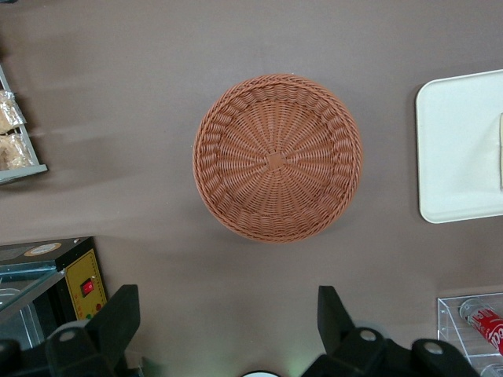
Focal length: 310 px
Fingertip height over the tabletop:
43.3 cm
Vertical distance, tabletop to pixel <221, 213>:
4.8 cm
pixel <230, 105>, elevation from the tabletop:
4.5 cm
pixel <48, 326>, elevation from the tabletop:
12.7 cm
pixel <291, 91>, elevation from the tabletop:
3.9 cm
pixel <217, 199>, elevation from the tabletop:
3.9 cm
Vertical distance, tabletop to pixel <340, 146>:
3.2 cm
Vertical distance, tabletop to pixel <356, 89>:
0.0 cm
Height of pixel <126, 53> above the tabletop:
0.0 cm
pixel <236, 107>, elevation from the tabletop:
3.2 cm
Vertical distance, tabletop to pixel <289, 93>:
3.4 cm
